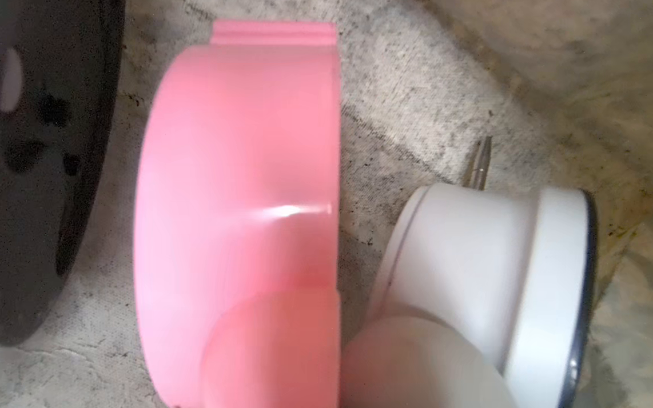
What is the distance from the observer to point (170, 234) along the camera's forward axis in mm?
77

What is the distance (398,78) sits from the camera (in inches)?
5.46

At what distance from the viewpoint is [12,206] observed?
3.62 inches

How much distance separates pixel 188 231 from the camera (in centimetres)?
7.7

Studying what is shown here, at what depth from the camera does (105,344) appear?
0.145 meters

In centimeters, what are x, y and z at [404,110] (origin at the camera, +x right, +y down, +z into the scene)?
(2.8, -3.2, 14.2)

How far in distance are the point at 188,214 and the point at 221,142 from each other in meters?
0.016

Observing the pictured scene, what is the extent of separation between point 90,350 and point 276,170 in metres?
0.116

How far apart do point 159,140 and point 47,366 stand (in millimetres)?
108

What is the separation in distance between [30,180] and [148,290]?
0.165 ft

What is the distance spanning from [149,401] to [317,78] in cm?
13.1

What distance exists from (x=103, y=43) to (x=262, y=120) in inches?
2.81

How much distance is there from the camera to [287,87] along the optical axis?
8.7 centimetres

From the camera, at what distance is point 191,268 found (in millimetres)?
76

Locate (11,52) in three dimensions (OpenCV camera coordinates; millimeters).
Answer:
(-64, -28, 77)

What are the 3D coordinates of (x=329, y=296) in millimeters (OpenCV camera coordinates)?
(0, 17, 75)

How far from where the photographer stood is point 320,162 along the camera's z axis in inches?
3.14

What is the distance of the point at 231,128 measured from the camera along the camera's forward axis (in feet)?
0.269
